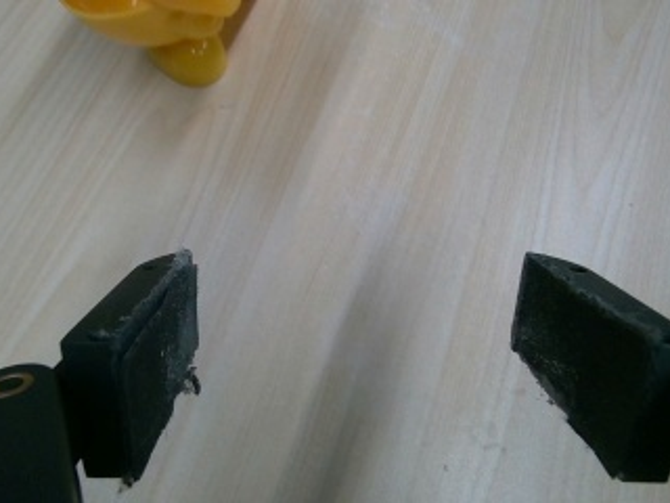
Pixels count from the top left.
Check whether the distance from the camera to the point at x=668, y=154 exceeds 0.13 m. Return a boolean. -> True
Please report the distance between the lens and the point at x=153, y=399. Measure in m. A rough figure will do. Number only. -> 0.07
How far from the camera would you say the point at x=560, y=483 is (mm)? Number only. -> 161
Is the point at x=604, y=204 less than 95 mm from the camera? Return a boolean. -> False
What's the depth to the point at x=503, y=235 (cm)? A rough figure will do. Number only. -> 19
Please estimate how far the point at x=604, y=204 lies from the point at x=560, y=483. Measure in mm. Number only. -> 111
